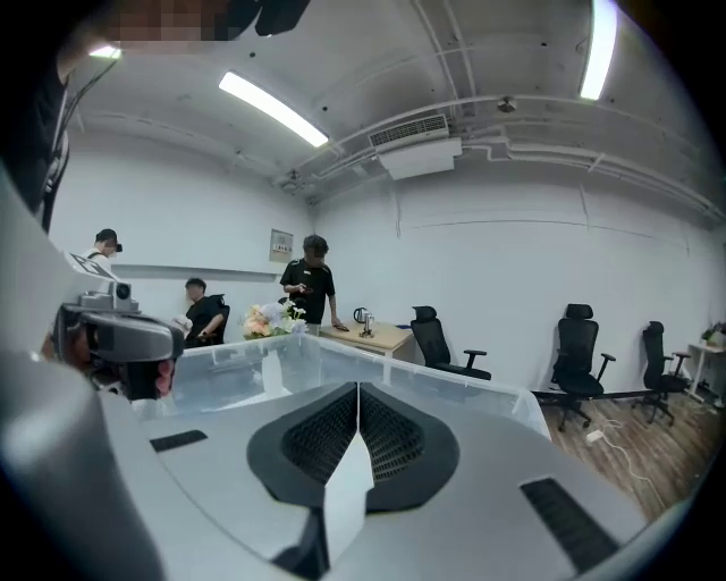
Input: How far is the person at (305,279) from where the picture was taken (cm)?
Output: 158 centimeters
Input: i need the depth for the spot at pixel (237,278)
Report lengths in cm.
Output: 210 centimeters
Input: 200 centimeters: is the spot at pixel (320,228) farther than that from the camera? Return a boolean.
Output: True
